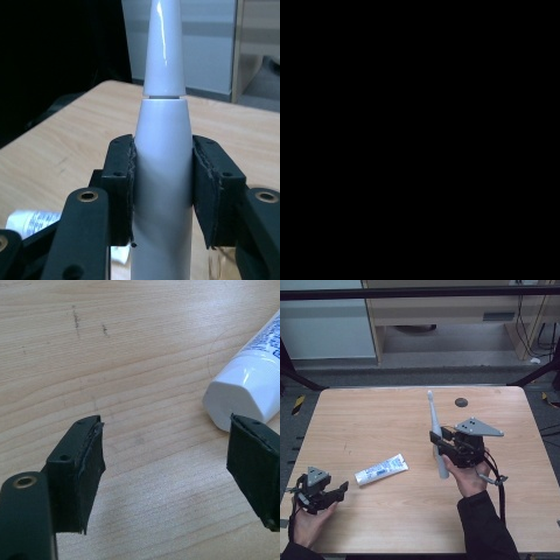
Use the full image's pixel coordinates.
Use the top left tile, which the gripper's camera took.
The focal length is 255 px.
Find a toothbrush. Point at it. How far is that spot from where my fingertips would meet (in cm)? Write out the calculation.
Where the fingertips would meet: at (159, 154), depth ≈ 11.2 cm
Toothbrush: at (161, 158), depth ≈ 9.0 cm
Ahead = object depth − fingertip depth = 9.0 − 11.2 = -2.2 cm
Right of the fingertips ≈ -0.1 cm
Down from the fingertips ≈ 0.0 cm
Straight-line distance = √(ahead² + right² + down²) = √((-2.2)² + (-0.1)² + 0.0²) = 2.2 cm
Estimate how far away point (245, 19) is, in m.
1.245
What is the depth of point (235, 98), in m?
1.500
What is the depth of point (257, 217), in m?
0.061
